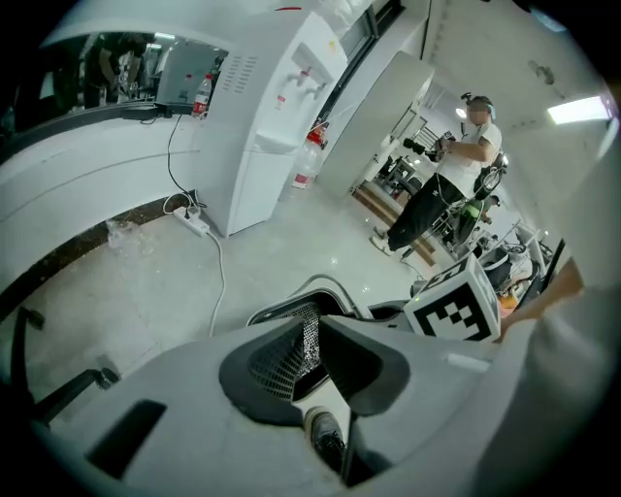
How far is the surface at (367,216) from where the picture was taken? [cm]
188.5 centimetres
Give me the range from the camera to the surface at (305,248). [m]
0.840 metres
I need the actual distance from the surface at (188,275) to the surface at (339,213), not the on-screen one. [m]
1.332 metres
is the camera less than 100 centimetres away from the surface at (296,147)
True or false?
true
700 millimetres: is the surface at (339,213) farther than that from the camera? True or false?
true
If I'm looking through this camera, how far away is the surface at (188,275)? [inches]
17.4 inches
